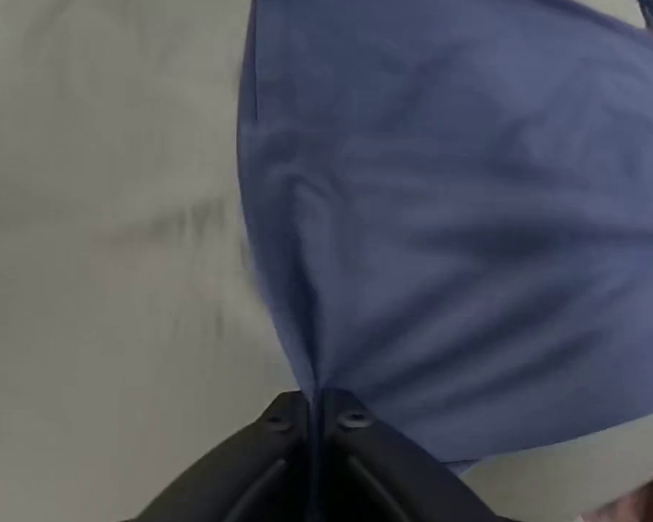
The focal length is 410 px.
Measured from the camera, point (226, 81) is 205mm away.
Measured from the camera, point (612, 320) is 207mm away.
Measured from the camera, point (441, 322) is 190mm away.
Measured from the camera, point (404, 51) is 231mm away.
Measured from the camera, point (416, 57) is 232mm away.
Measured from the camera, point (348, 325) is 182mm away.
